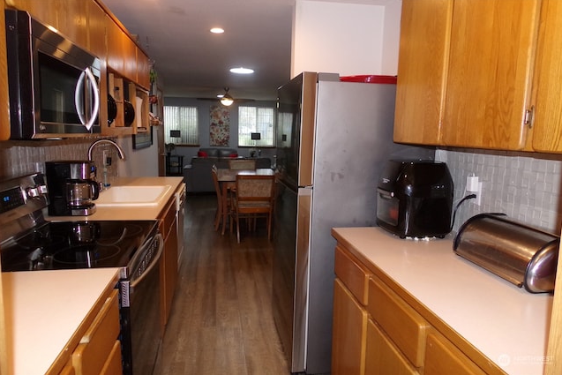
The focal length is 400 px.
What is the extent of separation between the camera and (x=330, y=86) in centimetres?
201

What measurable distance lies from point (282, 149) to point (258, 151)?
9.33m

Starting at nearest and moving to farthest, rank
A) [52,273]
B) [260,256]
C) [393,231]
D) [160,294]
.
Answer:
[52,273], [393,231], [160,294], [260,256]

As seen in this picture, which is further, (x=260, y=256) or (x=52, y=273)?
(x=260, y=256)

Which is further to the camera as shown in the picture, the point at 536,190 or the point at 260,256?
the point at 260,256

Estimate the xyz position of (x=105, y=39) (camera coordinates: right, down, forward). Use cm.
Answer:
(-97, -82, 220)

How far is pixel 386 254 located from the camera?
161 cm

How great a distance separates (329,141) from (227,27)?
199cm

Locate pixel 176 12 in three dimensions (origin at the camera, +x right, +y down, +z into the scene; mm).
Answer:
(-815, -1356, 3085)

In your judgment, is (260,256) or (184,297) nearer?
(184,297)

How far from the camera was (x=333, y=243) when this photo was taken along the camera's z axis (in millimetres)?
2139

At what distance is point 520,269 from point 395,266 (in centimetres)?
39

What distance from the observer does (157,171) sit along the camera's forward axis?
643cm

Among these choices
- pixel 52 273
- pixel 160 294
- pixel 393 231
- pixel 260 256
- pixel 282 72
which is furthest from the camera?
pixel 282 72

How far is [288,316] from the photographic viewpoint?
7.66 ft

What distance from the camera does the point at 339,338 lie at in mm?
1909

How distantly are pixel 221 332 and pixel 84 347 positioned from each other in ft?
5.98

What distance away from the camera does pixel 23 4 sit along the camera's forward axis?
4.05ft

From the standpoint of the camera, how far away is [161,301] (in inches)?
94.6

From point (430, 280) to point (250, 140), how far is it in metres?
10.9

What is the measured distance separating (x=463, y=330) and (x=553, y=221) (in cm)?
71

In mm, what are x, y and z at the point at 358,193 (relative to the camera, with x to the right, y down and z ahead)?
(414, 33, 2120)

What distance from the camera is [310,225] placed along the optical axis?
211cm
